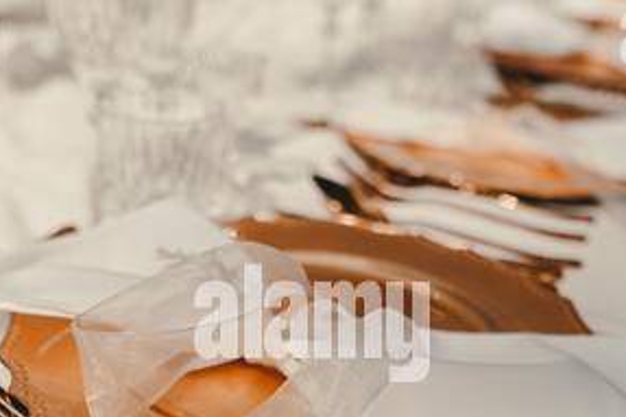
Compare the depth of the crystal glass at x=158, y=151 and the gold dinner plate at x=251, y=385; which is closer to the camera?
The gold dinner plate.

Set the gripper width for the crystal glass at x=158, y=151: how wide is it?
8.6 cm.

